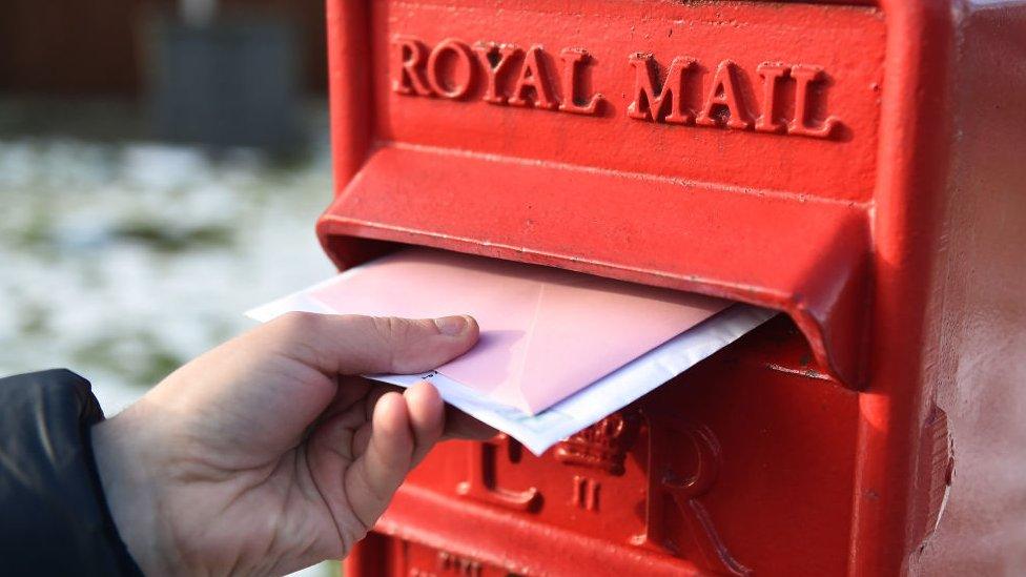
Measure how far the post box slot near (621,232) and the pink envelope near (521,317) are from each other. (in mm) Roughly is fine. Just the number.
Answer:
51
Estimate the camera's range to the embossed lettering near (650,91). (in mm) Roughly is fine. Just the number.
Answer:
647
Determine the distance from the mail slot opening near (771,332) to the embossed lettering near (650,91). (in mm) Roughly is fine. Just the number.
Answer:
99
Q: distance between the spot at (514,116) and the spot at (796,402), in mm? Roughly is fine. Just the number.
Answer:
153
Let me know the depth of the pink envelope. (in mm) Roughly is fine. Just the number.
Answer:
662
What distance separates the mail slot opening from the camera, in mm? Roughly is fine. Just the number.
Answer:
659
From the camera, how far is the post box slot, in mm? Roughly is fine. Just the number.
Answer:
644
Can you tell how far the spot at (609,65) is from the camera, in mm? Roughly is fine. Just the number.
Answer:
657
